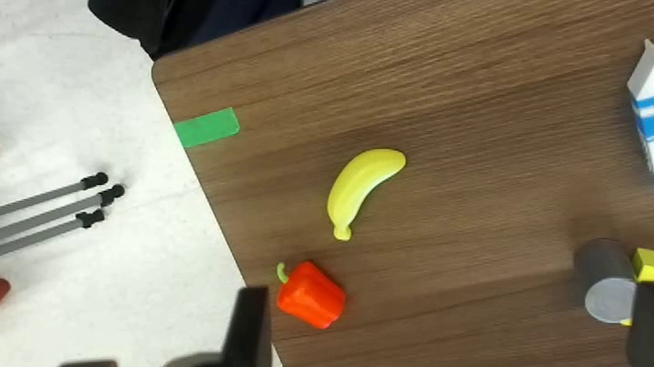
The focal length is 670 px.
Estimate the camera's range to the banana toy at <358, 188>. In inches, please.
22.3 inches
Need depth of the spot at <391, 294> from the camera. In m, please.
0.633 meters
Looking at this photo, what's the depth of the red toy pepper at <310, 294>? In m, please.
0.603 meters
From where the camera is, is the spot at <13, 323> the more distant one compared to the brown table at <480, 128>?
yes
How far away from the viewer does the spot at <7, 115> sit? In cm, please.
150.1 centimeters
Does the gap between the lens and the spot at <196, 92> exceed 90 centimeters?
no
